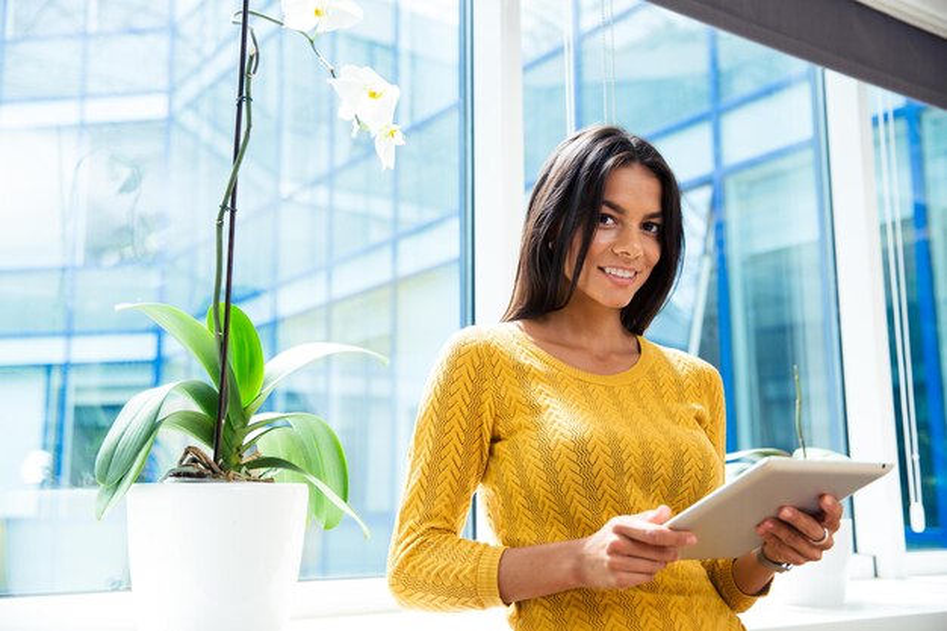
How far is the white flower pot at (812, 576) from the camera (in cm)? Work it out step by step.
Edges: (842, 521), (841, 606)
Physical size: about 18.8 cm
Size in the image = sqrt((842 - 841)^2 + (606 - 521)^2) = 85 px
Focal length: about 910 px
Distance from the camera = focal length * physical size / size in the image = 910 * 18.8 / 85 = 201.3 cm
